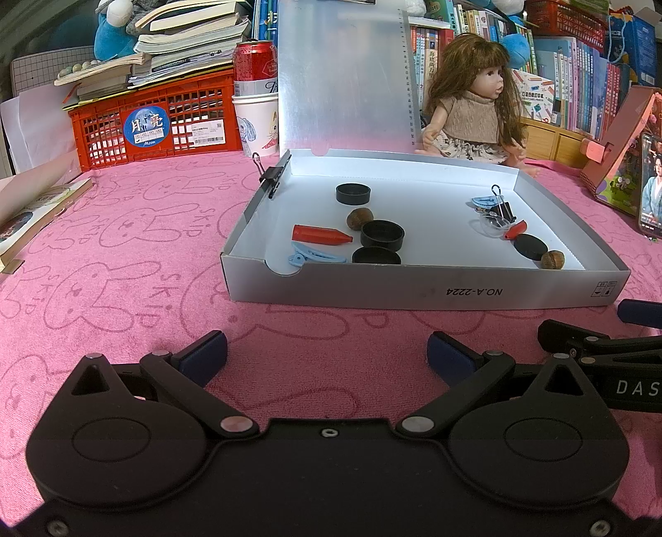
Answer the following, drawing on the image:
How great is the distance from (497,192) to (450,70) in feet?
0.710

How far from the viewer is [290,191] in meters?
0.313

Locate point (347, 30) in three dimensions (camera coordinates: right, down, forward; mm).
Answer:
(30, -375, 401)

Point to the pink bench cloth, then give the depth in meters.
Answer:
(124, 256), 0.224 meters

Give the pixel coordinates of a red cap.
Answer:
(321,236)

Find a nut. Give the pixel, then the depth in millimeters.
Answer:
(359,218), 245 millimeters

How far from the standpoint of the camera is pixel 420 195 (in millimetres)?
318

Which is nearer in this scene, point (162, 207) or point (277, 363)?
point (277, 363)

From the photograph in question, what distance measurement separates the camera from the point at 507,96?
39.6 cm

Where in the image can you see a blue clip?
(317, 258)

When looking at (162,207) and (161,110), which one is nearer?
(162,207)

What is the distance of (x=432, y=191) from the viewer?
327 millimetres

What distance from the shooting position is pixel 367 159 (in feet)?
1.145

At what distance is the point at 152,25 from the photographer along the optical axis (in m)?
0.338

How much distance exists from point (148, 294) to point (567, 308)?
30.0cm

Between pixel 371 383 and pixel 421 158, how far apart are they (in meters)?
0.288

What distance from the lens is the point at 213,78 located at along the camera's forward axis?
41.4 centimetres

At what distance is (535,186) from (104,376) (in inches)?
16.12

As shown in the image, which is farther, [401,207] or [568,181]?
[568,181]

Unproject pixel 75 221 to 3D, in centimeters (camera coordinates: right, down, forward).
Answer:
(-31.2, -4.8, 28.3)

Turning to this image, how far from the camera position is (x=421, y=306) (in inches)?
6.97

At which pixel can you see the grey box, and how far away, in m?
(413,291), 0.170 m
